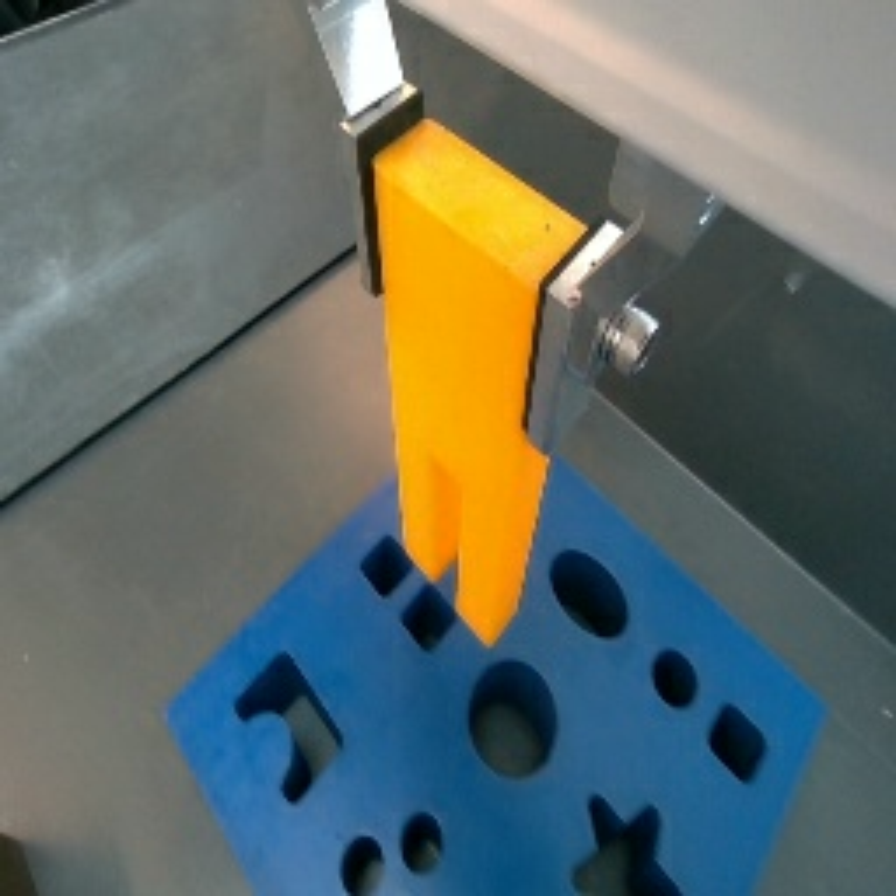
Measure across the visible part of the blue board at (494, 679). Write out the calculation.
Real size ≈ 29.4 cm
Edges: (194, 679), (796, 679)
Apparent size = 796 - 194 = 602 px
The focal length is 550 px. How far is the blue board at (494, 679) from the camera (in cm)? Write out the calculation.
Distance from the camera = focal length · real size / apparent size = 550 · 29.4 / 602 = 26.9 cm
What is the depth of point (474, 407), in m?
0.15
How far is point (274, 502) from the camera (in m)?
0.37
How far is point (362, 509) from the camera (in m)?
0.31
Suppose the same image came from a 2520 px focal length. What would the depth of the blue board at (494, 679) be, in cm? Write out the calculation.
Distance from the camera = focal length · real size / apparent size = 2520 · 29.4 / 602 = 123.1 cm
